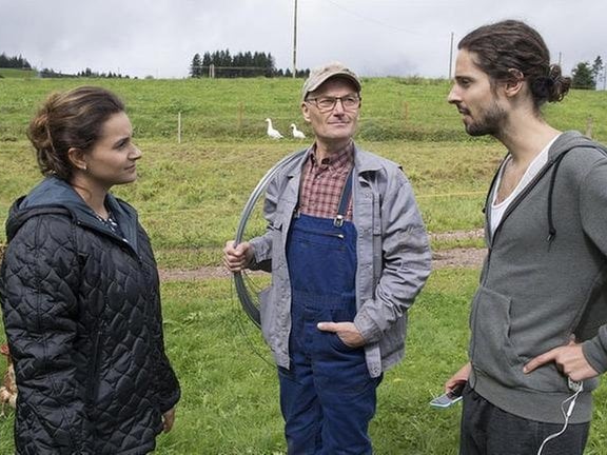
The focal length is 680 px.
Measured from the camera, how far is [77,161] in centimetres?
235

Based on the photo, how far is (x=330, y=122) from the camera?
2.84 m

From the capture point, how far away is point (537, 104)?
83.0 inches

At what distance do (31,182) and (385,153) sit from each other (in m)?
9.81

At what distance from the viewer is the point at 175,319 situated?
6358mm

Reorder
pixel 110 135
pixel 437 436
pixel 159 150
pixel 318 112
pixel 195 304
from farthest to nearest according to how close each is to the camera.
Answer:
pixel 159 150 > pixel 195 304 > pixel 437 436 > pixel 318 112 > pixel 110 135

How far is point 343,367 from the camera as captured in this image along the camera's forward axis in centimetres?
284

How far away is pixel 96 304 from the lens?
87.7 inches

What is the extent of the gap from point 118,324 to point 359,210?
1.04 m

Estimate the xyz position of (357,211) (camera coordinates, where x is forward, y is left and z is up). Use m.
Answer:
(2.76, -0.22, 0.07)

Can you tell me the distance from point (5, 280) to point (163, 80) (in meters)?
39.2

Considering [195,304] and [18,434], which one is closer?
[18,434]

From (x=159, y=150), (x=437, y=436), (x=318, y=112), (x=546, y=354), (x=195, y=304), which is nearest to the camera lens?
(x=546, y=354)

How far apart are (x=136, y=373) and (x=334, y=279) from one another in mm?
876

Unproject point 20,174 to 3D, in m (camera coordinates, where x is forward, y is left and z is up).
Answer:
(18.88, 7.74, 1.46)

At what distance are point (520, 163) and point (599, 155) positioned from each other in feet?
0.99

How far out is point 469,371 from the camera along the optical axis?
245 cm

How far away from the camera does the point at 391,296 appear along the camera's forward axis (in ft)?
8.91

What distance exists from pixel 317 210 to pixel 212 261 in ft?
21.5

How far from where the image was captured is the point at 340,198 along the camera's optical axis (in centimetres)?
283

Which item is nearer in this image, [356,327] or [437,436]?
[356,327]

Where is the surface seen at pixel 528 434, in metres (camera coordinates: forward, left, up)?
(2.06, -0.69, -0.63)
